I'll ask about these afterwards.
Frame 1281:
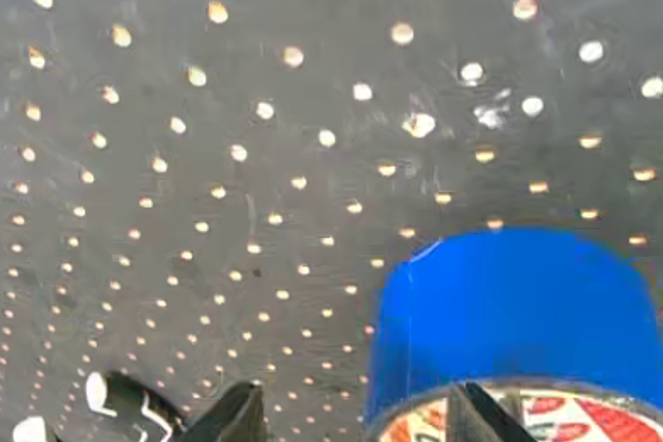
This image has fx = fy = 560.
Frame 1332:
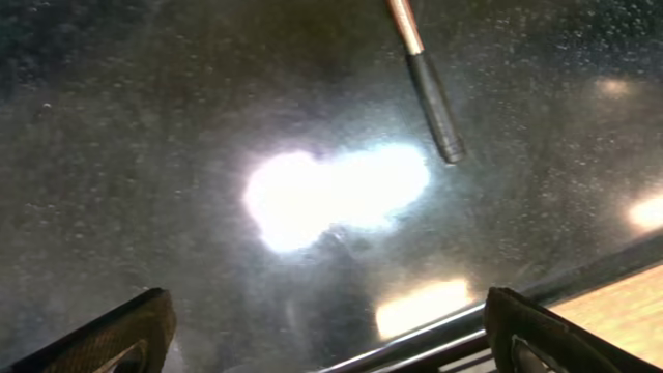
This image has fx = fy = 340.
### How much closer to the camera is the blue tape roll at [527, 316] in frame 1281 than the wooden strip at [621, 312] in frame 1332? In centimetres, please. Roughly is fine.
16 centimeters

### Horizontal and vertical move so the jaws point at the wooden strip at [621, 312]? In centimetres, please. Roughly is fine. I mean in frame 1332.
25 centimeters to the right; 16 centimeters down

